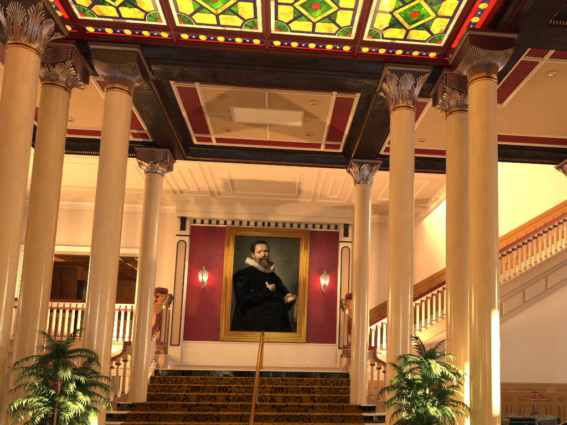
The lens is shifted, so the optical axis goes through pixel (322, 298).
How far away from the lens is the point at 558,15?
5857mm

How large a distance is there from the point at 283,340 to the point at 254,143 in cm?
621

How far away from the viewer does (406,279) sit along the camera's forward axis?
21.2ft

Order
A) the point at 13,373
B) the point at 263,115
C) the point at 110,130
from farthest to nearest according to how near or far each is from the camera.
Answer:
1. the point at 263,115
2. the point at 110,130
3. the point at 13,373

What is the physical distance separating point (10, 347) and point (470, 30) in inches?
407

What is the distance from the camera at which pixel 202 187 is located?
1295 centimetres

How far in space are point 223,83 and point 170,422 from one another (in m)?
5.74

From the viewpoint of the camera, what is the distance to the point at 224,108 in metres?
8.57

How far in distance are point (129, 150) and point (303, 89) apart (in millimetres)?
4232

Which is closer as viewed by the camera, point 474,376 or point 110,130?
point 474,376

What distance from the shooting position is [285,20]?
20.5ft

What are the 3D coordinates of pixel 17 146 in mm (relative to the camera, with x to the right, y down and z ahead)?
(-3456, -1709, 5435)

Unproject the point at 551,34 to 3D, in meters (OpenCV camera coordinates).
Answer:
(2.82, -3.29, 5.99)

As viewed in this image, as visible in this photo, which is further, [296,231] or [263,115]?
[296,231]

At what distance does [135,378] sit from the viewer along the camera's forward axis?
9.06 m

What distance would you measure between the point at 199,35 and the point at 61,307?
6.63 metres

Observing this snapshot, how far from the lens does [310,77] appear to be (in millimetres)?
7016

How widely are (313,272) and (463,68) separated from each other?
8893 mm

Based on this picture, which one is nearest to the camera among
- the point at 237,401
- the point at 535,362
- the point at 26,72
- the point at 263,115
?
the point at 26,72

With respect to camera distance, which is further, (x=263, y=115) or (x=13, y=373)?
(x=263, y=115)

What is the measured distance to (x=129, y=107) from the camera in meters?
6.54

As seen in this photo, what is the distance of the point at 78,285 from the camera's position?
1647 cm

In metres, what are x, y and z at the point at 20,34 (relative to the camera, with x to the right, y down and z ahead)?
(-3.51, -3.03, 5.53)
